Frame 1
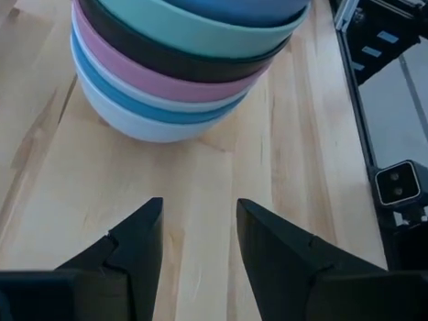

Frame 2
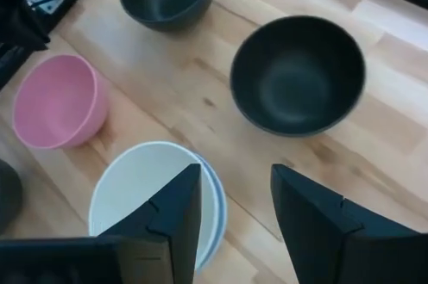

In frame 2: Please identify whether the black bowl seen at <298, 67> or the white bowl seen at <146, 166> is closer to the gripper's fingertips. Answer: the white bowl
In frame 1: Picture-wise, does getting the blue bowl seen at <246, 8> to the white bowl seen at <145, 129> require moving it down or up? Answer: down
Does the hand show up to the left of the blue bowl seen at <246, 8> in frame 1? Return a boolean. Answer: true
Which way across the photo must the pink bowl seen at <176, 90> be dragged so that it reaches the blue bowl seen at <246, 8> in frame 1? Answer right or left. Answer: right
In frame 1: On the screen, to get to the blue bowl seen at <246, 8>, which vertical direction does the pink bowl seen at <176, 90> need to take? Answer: up
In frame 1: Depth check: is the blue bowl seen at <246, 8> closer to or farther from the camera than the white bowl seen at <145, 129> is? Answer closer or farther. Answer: closer
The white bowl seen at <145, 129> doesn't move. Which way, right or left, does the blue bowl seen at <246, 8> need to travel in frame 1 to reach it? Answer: left
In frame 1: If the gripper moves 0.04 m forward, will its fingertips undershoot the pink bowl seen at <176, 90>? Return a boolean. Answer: true
